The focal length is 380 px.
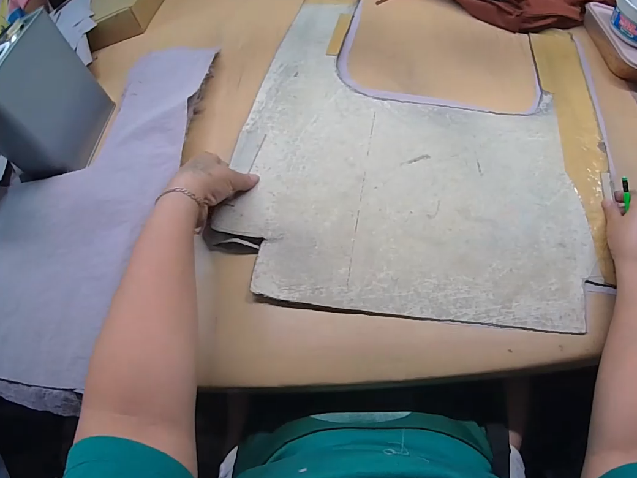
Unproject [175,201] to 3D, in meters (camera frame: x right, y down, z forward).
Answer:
(-0.122, -0.034, 0.305)

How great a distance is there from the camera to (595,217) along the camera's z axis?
35.1 cm

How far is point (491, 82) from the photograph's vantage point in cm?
44.3

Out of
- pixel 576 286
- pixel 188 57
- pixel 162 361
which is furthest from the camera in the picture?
pixel 188 57

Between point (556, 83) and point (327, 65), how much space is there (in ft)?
1.075

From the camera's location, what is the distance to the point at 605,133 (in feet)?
1.292

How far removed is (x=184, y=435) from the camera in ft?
0.733

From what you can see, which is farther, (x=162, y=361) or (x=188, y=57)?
(x=188, y=57)

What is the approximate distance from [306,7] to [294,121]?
0.267m

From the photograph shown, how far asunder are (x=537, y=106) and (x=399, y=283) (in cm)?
31.3

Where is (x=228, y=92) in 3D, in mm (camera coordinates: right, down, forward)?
(-131, -206, 494)

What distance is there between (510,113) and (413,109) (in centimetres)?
12.8

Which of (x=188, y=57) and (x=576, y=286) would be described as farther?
(x=188, y=57)

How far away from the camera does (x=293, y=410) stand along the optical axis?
39.0cm

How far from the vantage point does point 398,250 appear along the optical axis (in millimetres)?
370

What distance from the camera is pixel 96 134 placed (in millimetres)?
496

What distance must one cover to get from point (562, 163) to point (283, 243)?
34.4cm

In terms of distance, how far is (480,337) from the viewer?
324mm

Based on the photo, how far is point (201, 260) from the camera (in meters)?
0.399

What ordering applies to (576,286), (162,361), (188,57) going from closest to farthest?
(162,361)
(576,286)
(188,57)

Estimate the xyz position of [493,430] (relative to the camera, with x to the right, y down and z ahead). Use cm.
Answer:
(20.1, 22.2, 36.5)

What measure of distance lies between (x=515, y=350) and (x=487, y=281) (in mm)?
74
